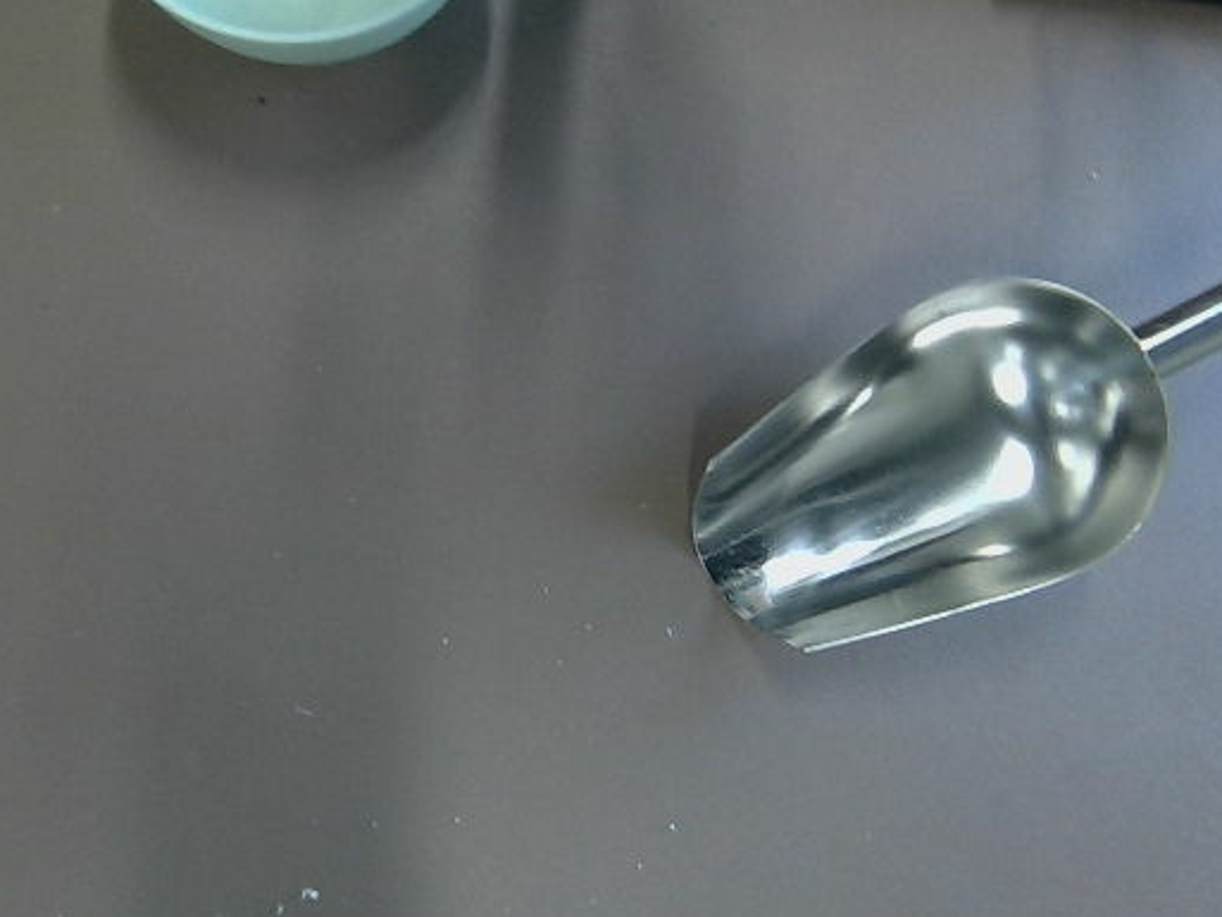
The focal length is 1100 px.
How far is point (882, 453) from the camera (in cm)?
35.5
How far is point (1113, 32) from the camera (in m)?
0.406
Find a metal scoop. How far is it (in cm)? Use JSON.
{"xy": [980, 453], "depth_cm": 35.4}
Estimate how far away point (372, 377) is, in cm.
37.8
